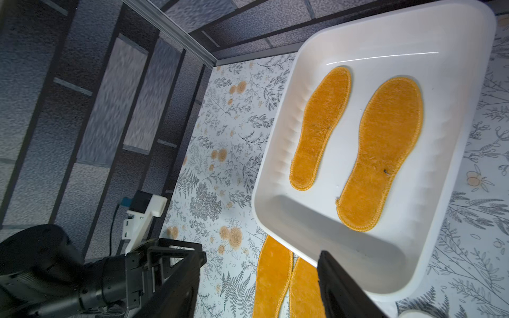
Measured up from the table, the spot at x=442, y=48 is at 0.018m.
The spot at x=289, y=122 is 0.035m above the table.
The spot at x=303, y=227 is 0.000m above the table.
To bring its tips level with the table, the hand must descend 0.252m.
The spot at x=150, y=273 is 0.215m above the table.
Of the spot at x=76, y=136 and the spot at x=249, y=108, the spot at x=76, y=136 is higher.
